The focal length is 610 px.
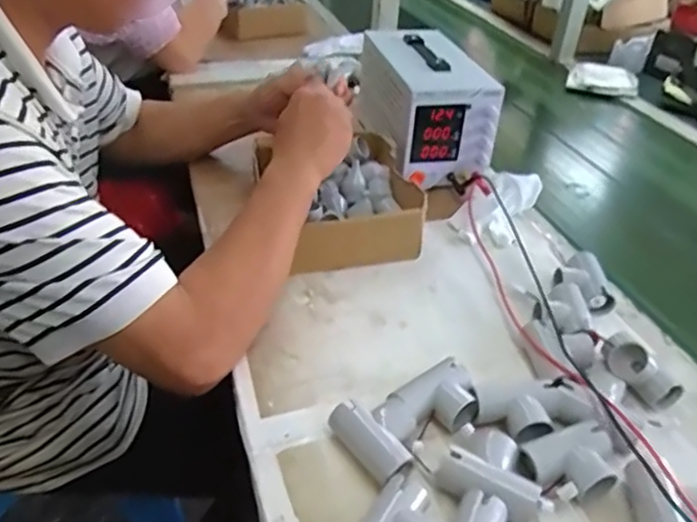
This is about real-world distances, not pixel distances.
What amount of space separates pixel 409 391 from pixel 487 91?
43.9cm

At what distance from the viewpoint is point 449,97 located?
0.777 m

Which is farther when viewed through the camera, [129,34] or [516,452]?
[129,34]

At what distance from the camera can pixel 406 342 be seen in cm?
61.5

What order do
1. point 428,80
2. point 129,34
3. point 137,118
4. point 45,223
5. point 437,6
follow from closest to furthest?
point 45,223
point 428,80
point 137,118
point 129,34
point 437,6

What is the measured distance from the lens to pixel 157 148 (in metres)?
0.881

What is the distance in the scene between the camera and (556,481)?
18.64 inches

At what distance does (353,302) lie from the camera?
67.1 centimetres

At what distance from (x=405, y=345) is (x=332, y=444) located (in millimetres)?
142

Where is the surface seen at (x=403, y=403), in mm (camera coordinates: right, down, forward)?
(47, 122, 517)

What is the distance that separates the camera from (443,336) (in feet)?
2.022

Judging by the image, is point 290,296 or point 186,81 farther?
point 186,81

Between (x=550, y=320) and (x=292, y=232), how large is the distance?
274 mm

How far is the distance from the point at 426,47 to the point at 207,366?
0.620 meters

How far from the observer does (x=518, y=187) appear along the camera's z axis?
2.559 feet

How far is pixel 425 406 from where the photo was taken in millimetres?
519

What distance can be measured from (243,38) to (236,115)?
27.19 inches

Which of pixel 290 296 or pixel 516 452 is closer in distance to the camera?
pixel 516 452

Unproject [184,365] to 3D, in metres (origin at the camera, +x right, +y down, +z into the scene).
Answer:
(-0.144, 0.092, 0.533)

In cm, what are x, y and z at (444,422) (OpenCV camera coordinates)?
(8.2, 13.8, 51.9)

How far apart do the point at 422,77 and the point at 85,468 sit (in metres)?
0.643

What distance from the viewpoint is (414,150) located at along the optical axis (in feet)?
2.700

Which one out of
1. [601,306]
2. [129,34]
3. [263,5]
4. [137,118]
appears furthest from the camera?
[263,5]
